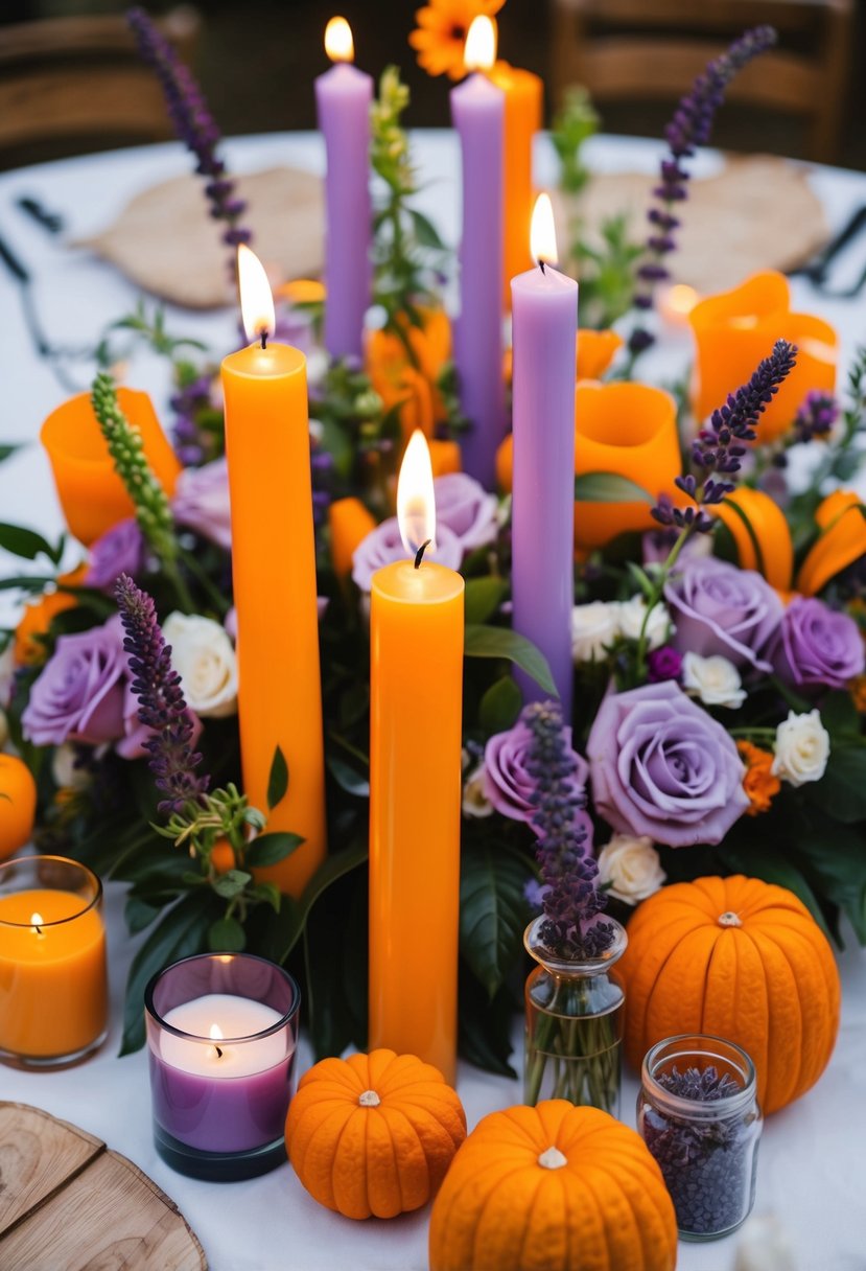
The lavender taper candle seen at (546,458) — real length?
[1] 9.5 inches
[2] 16.3 inches
-> [1] 9.5 inches
The orange taper candle seen at (416,788) — real length?
[1] 10.6 inches
[2] 18.5 inches
[3] 6.1 inches
[4] 32.0 inches
-> [1] 10.6 inches
The glass votive holder seen at (221,1063) — real length?
[1] 6.7 inches
[2] 11.2 inches
[3] 4.0 inches
-> [3] 4.0 inches
The orange pillar candle seen at (273,577) — real length?
[1] 6.6 inches
[2] 11.6 inches
-> [2] 11.6 inches
So which is further, the lavender taper candle seen at (546,458) or the lavender sprig seen at (675,170)?
[1] the lavender sprig
[2] the lavender taper candle
-> [1] the lavender sprig
